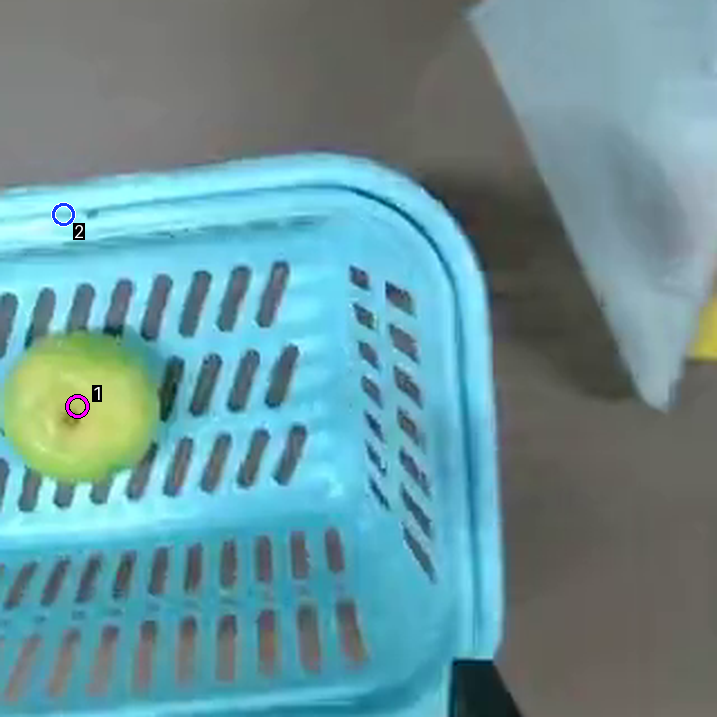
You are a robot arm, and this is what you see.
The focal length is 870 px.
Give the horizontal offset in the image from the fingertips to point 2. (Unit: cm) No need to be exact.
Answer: Roughly 6 cm left.
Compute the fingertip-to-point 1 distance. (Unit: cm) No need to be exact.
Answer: Roughly 29 cm.
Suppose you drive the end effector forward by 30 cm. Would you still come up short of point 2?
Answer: No
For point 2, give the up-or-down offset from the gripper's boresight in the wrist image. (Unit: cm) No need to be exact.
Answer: Around 9 cm up, I think.
